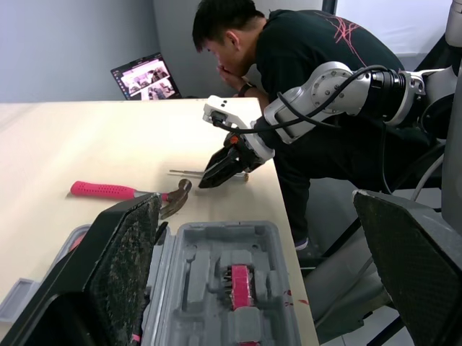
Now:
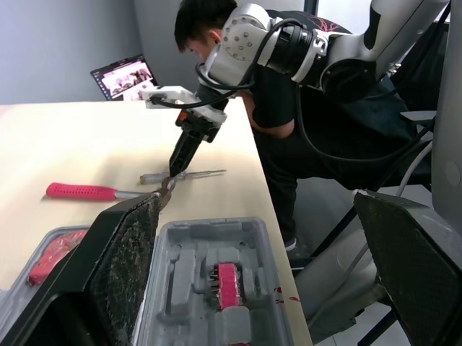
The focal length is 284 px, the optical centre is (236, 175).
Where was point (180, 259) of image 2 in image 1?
[195, 259]
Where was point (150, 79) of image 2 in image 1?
[167, 77]
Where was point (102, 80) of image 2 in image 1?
[121, 78]
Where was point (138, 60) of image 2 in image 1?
[156, 59]
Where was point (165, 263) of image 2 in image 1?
[182, 262]
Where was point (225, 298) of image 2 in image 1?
[237, 298]
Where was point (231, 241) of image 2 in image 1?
[244, 243]
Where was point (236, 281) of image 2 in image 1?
[248, 282]
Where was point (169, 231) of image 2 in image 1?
[185, 232]
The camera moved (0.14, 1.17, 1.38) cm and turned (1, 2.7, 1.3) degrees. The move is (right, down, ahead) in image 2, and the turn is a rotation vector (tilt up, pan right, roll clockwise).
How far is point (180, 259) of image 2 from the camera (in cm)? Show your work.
In image 1: (195, 259)
Lens distortion: small
With the camera's turn undone = (195, 259) rotated by (-1, -2.7, -1.3) degrees = (183, 266)
Parallax in y = 266 - 259 = 7 px, too small to triangulate
Estimated depth: about 28.0 cm
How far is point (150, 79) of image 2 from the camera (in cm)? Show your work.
In image 1: (167, 77)
Lens distortion: small
With the camera's turn undone = (167, 77) rotated by (-1, -2.7, -1.3) degrees = (151, 83)
Parallax in y = 83 - 79 = 4 px, too small to triangulate
Estimated depth: about 108.4 cm
